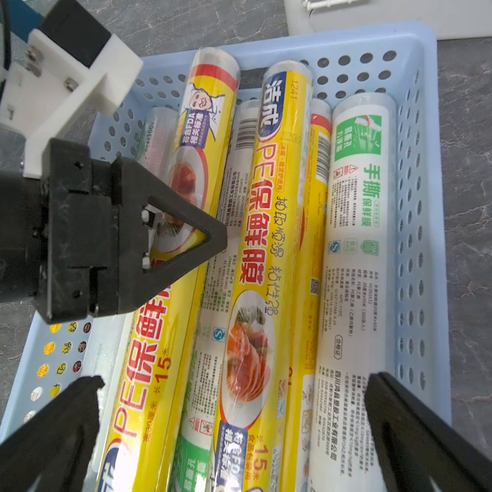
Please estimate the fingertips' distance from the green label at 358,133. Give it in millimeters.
194 millimeters
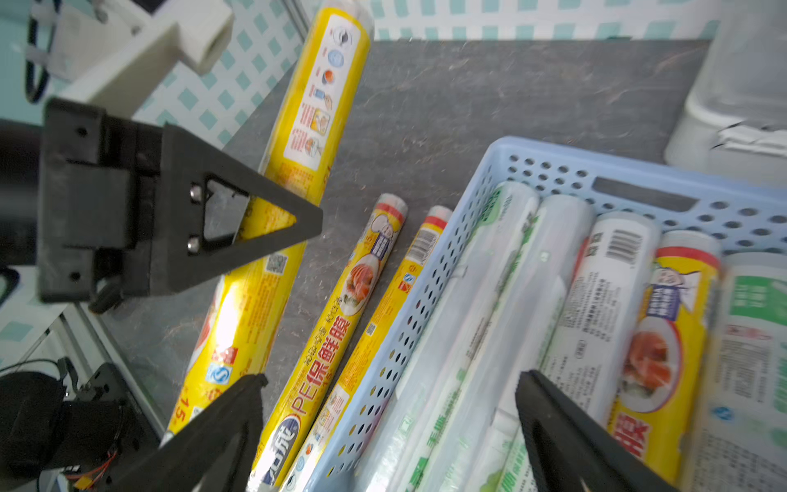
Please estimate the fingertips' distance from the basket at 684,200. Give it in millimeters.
276 millimeters
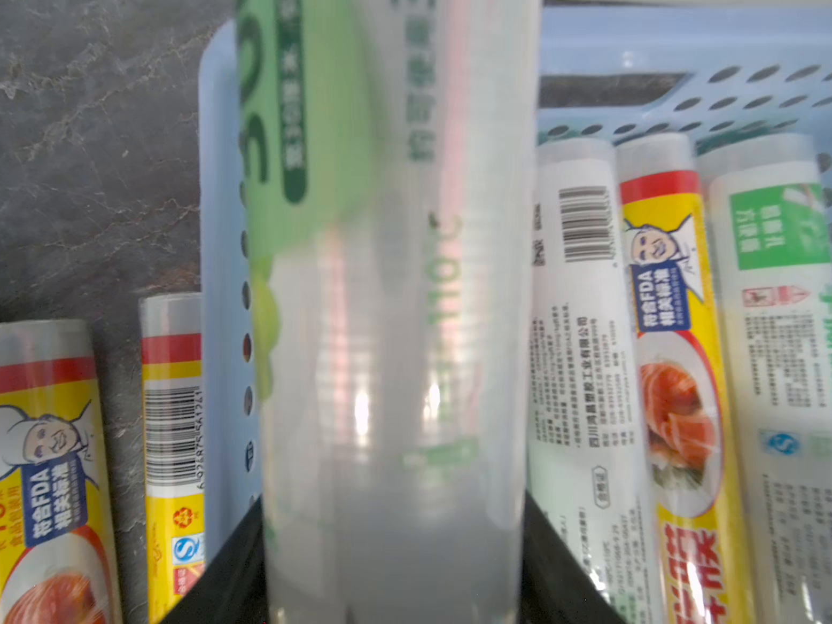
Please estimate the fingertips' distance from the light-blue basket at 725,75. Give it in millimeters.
165 millimeters
